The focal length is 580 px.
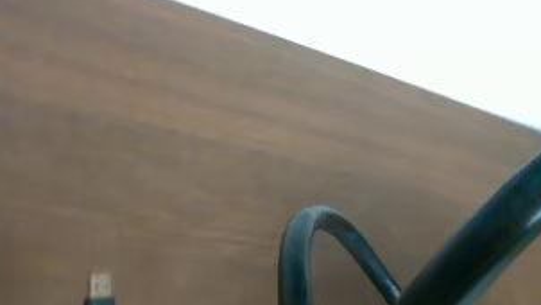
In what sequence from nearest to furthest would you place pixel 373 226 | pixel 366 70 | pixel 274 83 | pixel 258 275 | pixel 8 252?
pixel 8 252 < pixel 258 275 < pixel 373 226 < pixel 274 83 < pixel 366 70

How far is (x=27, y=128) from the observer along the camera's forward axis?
1.325 ft

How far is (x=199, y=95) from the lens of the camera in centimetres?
49.3

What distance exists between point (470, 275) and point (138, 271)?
0.341 metres

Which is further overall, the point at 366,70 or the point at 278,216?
the point at 366,70

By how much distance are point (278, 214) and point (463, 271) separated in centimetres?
40.1

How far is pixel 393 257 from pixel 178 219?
19.4cm

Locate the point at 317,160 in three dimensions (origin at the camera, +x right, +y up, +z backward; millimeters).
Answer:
(43, -8, -517)

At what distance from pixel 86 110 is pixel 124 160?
0.046 metres

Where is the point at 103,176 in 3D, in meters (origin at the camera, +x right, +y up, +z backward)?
(-0.112, -0.017, -0.409)

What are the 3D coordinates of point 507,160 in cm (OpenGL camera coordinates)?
(28.6, -0.9, -67.5)

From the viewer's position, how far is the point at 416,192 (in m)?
0.559

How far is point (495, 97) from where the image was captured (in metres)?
0.691

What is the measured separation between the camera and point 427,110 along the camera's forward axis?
64.9 cm

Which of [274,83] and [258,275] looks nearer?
[258,275]

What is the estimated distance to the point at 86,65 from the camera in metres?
0.455

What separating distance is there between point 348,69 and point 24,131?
33.2 cm

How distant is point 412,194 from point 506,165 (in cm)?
18.2

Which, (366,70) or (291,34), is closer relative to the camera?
(291,34)

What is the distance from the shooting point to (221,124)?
488 millimetres

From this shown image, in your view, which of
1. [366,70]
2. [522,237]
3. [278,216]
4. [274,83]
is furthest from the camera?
[366,70]

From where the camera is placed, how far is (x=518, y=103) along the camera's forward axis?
70.4 cm

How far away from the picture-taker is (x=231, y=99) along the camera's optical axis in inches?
20.05
